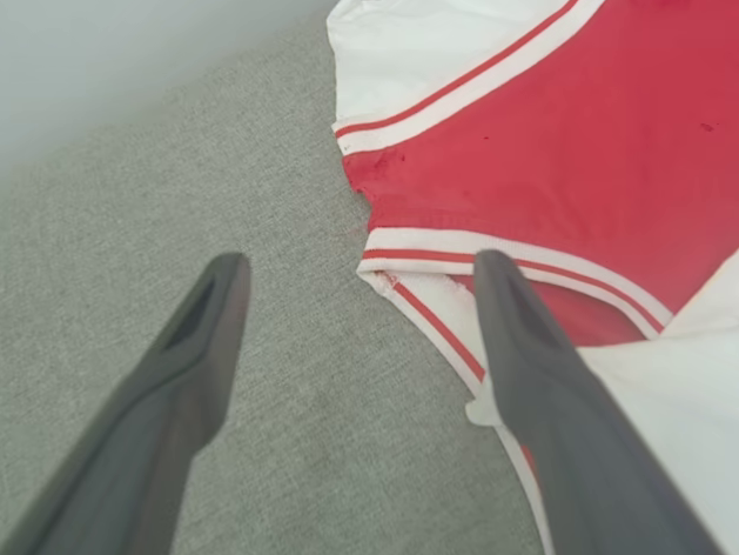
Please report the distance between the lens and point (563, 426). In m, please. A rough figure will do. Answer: It's about 0.07 m away.
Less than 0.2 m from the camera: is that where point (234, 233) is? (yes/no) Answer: No
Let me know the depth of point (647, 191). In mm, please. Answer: Close to 216 mm.
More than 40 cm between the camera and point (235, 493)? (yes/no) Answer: No
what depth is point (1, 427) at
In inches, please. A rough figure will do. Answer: Roughly 10 in from the viewpoint.
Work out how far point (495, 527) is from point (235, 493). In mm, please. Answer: I get 88 mm.
